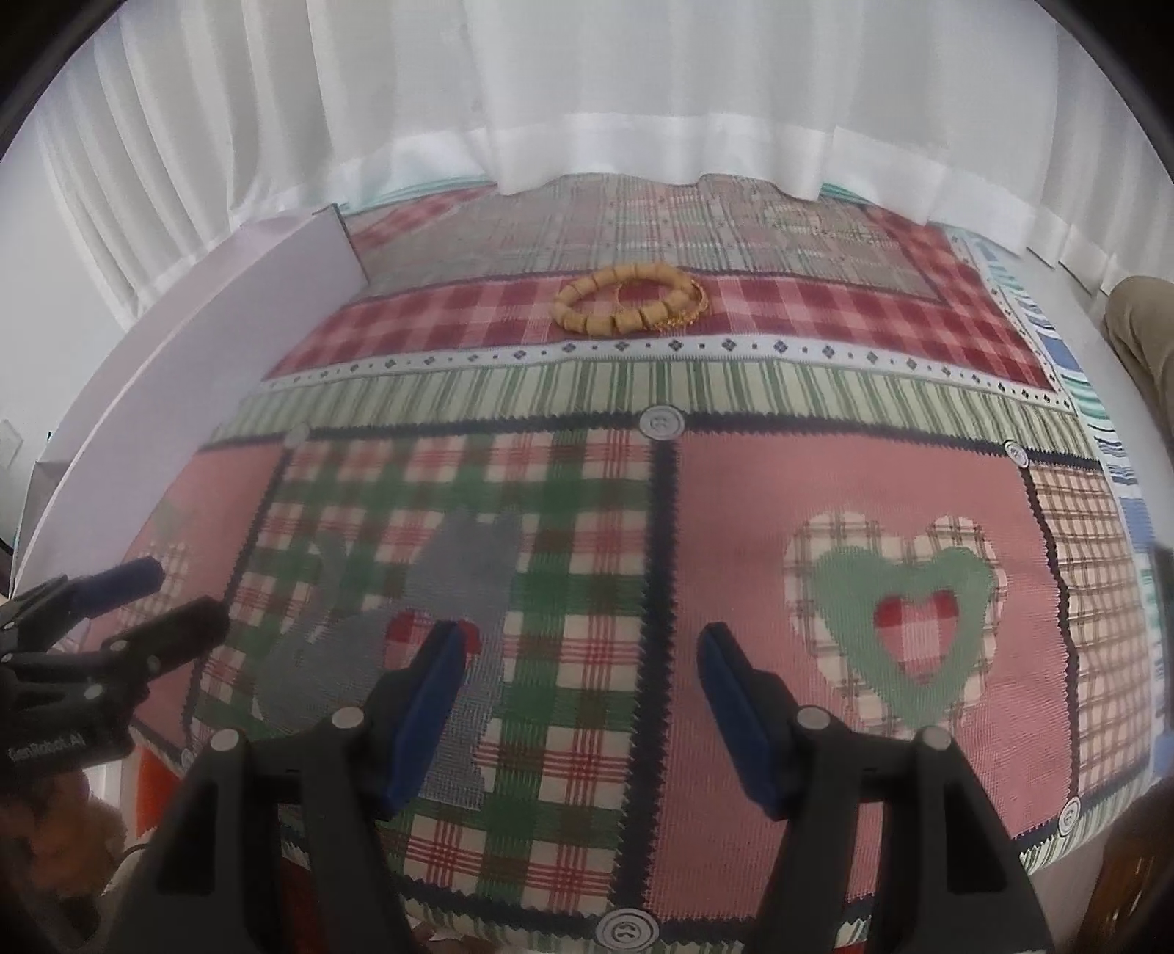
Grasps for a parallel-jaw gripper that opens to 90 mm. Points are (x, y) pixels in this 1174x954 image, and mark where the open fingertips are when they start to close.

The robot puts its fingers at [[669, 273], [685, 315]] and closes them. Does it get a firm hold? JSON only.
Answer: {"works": false, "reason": "slips"}

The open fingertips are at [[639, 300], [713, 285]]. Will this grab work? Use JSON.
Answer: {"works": true}

